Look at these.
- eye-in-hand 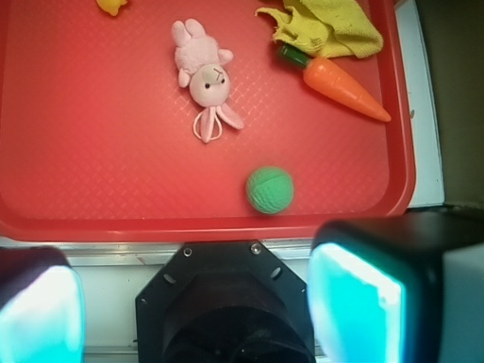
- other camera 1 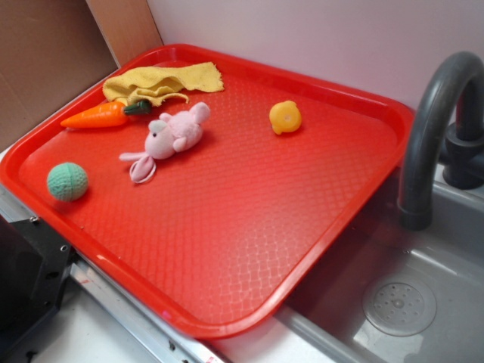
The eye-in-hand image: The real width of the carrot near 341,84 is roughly 1.1 in.
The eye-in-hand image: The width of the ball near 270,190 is 1.6 in.
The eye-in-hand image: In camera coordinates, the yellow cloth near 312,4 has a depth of 11.2 in.
